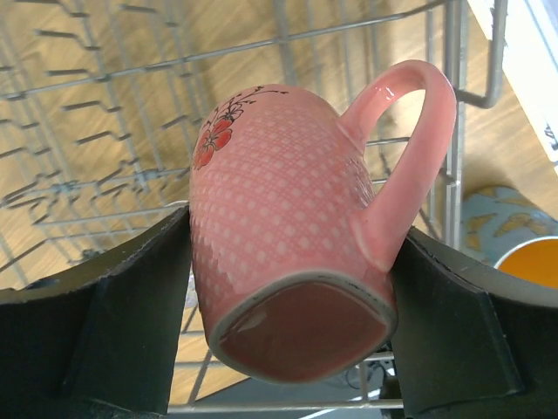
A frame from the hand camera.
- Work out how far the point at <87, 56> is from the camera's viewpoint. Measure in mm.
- 363 mm
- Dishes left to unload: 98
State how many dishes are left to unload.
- 98 dishes
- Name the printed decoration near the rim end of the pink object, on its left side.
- a red flower with dark stems
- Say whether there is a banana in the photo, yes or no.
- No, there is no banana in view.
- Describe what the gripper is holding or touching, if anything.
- The gripper is holding a pink mug.
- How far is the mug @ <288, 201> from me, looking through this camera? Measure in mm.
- 100 mm
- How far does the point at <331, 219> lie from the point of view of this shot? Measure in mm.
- 98 mm
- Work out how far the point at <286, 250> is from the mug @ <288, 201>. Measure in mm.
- 16 mm
